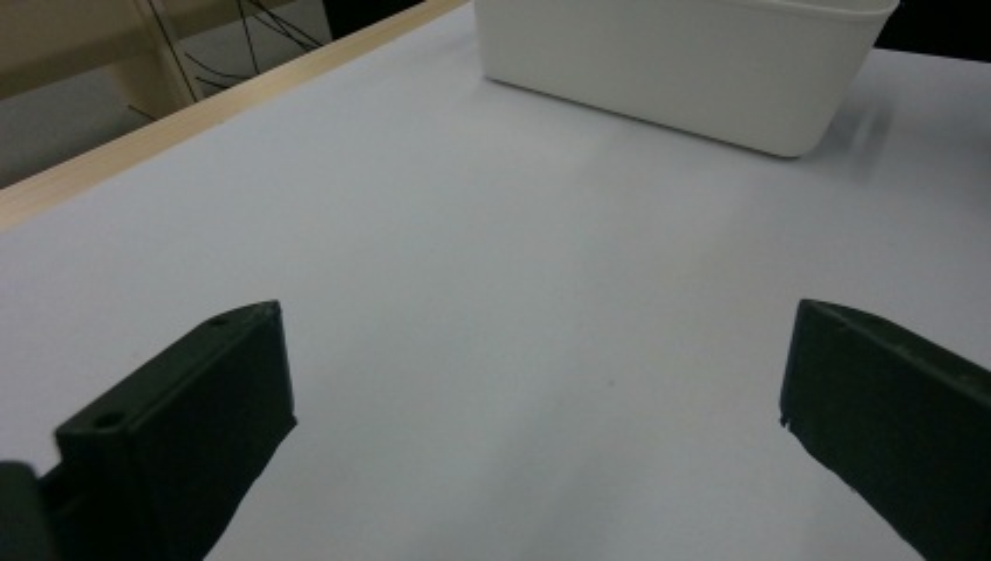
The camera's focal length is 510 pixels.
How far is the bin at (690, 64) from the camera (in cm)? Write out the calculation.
True size ≈ 24.8 cm
Edge pixels: (496, 79), (851, 79)
Apparent size = 851 − 496 = 355 px
Distance from the camera = focal length × true size ÷ apparent size = 510 × 24.8 ÷ 355 = 35.6 cm
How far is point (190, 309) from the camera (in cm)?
25.8
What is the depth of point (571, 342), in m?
0.241
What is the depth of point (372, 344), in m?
0.242
